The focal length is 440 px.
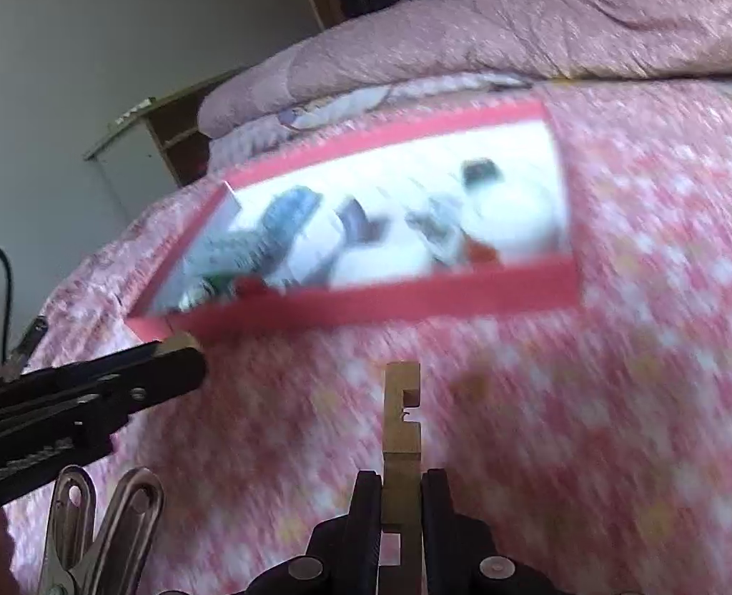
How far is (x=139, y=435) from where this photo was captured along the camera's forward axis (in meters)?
0.24

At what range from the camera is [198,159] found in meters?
1.53

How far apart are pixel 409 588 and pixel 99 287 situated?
51.8 cm

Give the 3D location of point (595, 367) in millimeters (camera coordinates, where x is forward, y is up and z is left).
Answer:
(154, -25, -90)

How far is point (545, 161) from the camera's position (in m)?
0.27

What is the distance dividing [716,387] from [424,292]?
0.13 m

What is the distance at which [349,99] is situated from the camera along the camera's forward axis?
80.9 centimetres

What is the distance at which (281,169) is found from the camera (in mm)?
369

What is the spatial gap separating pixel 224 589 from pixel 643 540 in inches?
6.28

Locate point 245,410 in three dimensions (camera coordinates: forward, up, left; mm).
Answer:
(213, -56, 62)

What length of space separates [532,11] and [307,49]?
45.9cm

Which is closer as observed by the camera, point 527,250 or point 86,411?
point 86,411

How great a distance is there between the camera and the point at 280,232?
0.31 meters

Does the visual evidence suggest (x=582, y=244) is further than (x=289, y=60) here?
No

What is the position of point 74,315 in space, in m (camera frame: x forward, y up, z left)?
(0.444, -0.005, 0.349)

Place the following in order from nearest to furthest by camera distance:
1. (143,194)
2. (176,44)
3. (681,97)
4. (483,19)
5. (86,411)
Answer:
1. (86,411)
2. (681,97)
3. (483,19)
4. (143,194)
5. (176,44)

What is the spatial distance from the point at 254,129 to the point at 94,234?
100.3cm

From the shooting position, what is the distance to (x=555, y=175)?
0.832 feet

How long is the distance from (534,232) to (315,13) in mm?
3769

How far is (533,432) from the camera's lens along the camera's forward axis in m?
0.15

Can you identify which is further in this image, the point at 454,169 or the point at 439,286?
the point at 454,169

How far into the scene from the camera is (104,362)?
0.18m

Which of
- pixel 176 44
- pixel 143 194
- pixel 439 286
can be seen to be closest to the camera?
pixel 439 286
